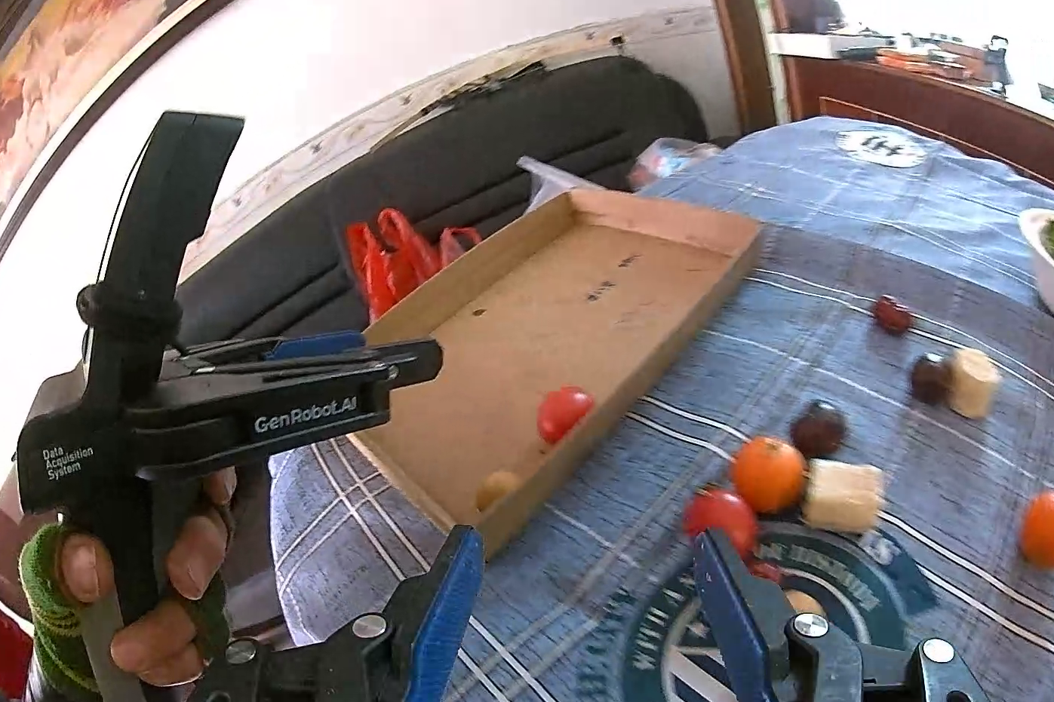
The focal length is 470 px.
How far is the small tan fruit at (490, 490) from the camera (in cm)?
24.0
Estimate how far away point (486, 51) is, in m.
1.038
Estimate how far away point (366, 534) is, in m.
0.244
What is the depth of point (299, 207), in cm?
97.1
